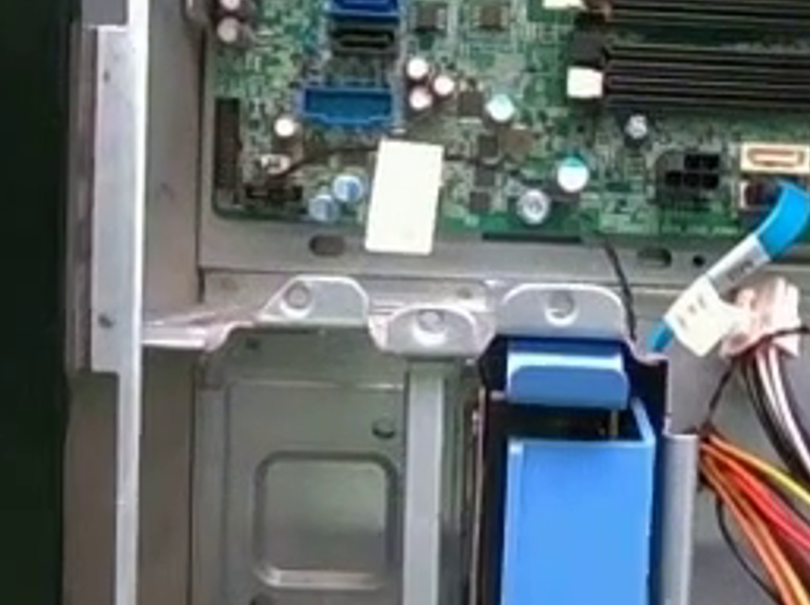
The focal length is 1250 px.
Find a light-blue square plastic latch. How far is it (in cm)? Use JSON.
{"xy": [578, 483], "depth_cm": 17.4}
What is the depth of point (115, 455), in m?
0.162
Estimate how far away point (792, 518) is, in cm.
26.4
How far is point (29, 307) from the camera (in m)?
0.154
